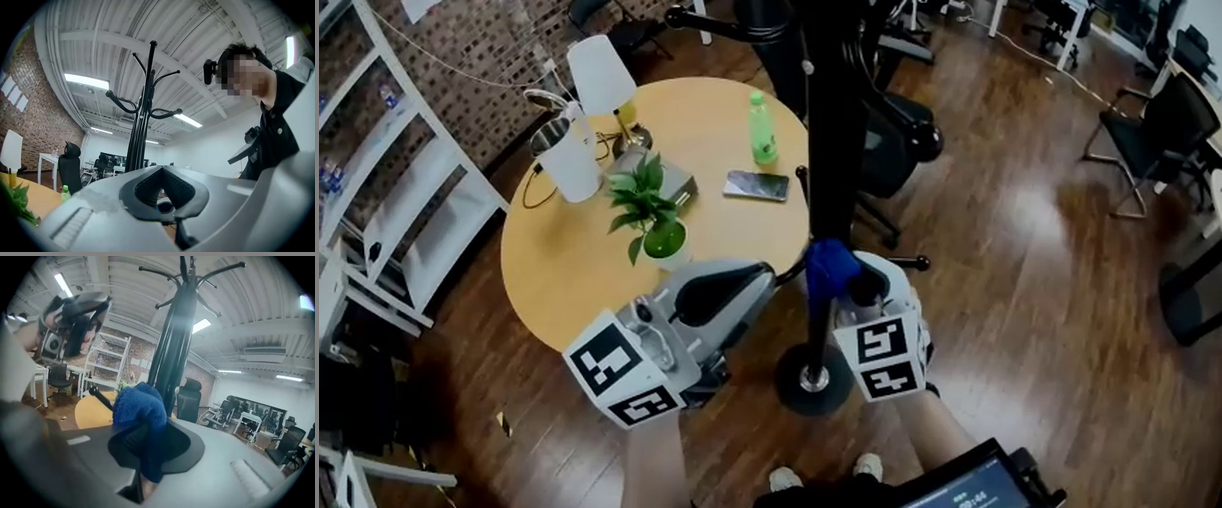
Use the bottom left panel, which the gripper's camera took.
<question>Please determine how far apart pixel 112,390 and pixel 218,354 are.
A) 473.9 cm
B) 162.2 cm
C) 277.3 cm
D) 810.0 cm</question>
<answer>A)</answer>
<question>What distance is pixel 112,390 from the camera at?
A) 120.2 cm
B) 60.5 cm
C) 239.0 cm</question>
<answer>C)</answer>
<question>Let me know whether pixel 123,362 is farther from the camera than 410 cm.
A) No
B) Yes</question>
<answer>A)</answer>
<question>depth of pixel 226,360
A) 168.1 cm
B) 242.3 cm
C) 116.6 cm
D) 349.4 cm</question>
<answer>B)</answer>
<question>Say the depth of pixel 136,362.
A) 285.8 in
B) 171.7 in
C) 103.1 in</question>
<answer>C)</answer>
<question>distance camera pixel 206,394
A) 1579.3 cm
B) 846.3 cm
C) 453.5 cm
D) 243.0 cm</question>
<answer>C)</answer>
